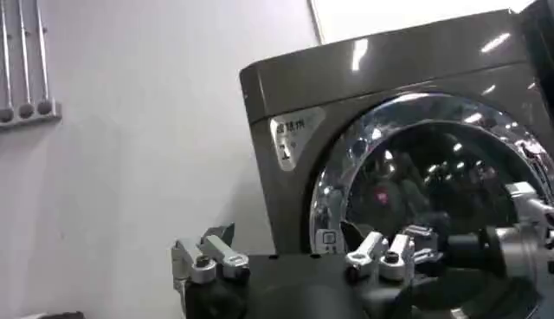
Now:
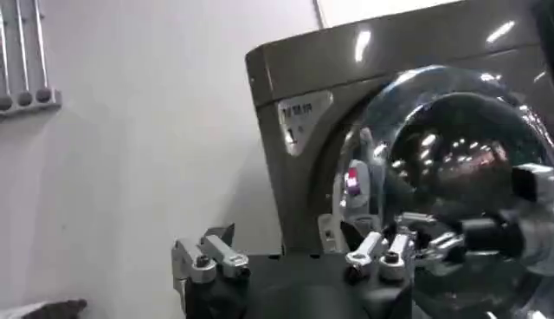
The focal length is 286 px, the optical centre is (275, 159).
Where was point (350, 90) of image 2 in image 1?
[343, 106]
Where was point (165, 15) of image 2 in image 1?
[165, 28]
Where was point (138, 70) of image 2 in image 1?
[138, 82]
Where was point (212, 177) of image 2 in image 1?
[210, 188]
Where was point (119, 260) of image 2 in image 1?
[116, 272]
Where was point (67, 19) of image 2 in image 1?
[70, 32]
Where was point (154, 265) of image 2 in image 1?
[152, 277]
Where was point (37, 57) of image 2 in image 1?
[39, 70]
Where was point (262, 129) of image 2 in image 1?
[255, 145]
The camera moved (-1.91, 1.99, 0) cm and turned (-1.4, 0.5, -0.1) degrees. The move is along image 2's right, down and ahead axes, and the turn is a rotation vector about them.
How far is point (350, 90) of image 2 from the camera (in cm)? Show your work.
In image 1: (343, 106)
Lens distortion: small
Corrected for the turn = (343, 106) rotated by (1.4, -0.5, 0.1) degrees = (341, 99)
Shift in x = 341 - 350 = -9 px, too small to triangulate
Depth ≈ 61.1 cm
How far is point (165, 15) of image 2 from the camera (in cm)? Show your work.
In image 1: (165, 28)
Lens distortion: small
Corrected for the turn = (165, 28) rotated by (1.4, -0.5, 0.1) degrees = (161, 19)
Shift in x = 161 - 165 = -4 px, too small to triangulate
Depth ≈ 146.4 cm
